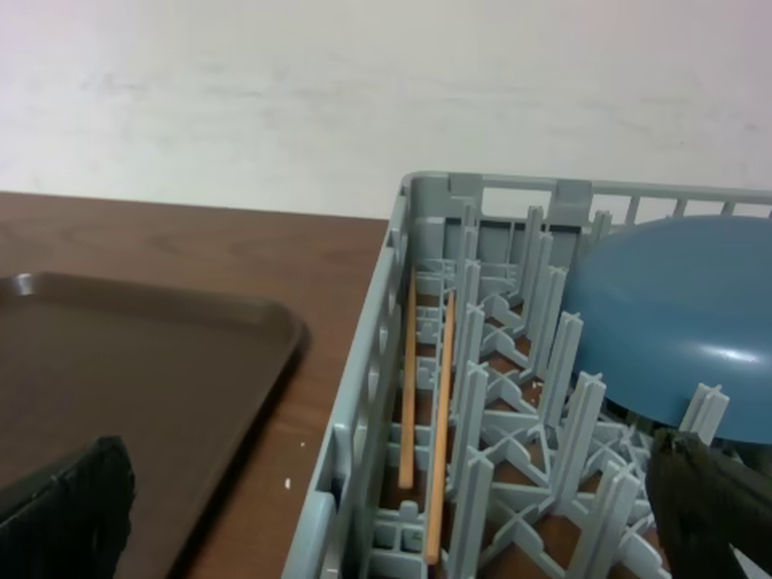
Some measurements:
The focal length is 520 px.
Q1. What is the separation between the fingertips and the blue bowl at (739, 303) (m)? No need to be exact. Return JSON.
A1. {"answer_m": 0.27}

